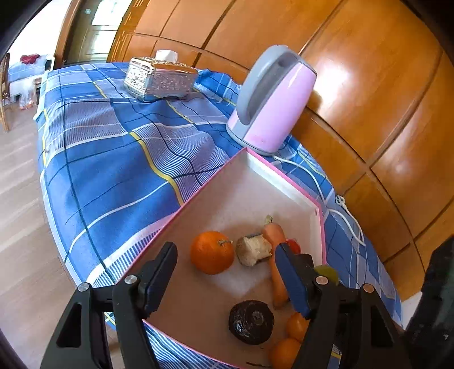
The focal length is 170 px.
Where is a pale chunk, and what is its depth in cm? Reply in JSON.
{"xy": [253, 250], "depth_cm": 16.2}
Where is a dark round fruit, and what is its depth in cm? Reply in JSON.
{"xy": [251, 322], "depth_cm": 11.4}
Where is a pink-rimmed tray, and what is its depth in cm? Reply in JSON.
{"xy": [244, 184], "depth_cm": 27.5}
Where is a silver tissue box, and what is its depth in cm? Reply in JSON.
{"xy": [160, 78], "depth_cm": 31.5}
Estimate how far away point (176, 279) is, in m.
0.132
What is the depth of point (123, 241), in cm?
13.1
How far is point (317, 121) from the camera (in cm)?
46.0
